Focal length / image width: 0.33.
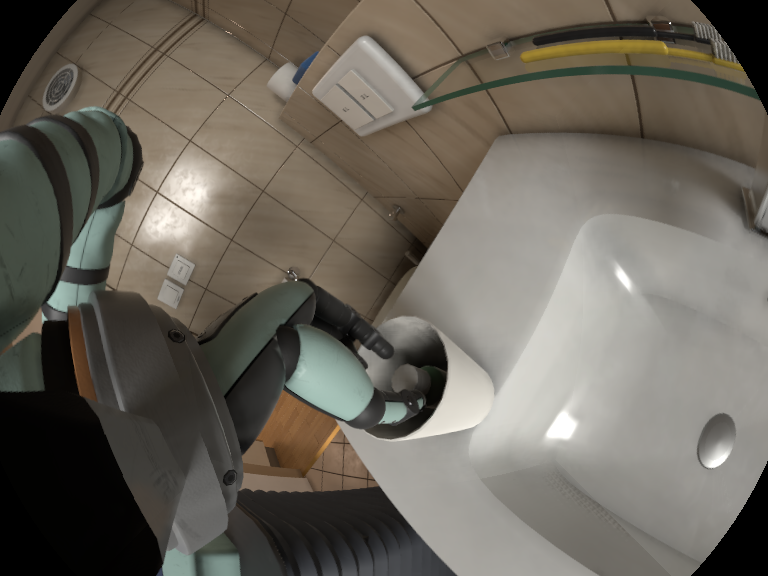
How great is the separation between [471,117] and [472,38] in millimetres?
150

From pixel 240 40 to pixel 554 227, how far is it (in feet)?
3.635

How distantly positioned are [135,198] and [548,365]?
1085mm

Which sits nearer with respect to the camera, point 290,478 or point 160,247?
point 160,247

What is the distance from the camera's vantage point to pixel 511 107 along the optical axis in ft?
0.871

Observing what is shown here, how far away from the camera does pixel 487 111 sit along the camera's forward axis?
301 millimetres

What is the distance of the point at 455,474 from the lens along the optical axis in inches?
6.64

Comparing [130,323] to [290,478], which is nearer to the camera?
[130,323]

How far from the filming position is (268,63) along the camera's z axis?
58.4 centimetres

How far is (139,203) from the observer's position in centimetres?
52.3

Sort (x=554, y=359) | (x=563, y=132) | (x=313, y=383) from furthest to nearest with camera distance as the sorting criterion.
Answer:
(x=563, y=132)
(x=554, y=359)
(x=313, y=383)

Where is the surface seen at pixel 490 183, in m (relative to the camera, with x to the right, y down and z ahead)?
(0.142, -0.140, 0.299)

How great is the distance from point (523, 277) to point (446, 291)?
0.087 metres

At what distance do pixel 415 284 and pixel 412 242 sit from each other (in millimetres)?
886

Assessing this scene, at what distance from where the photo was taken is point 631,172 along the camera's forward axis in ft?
0.513

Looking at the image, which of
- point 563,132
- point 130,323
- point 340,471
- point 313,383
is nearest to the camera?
point 130,323

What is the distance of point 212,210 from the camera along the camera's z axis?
26.95 inches

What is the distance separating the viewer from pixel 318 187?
2.826 ft

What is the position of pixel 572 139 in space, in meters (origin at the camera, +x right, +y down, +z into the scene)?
(0.247, -0.194, 0.227)

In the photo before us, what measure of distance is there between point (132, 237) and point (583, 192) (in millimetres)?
1109

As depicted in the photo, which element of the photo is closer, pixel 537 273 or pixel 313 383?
pixel 313 383

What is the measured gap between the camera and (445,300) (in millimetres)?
269

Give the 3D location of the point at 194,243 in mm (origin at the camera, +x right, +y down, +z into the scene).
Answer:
(-639, -150, 681)
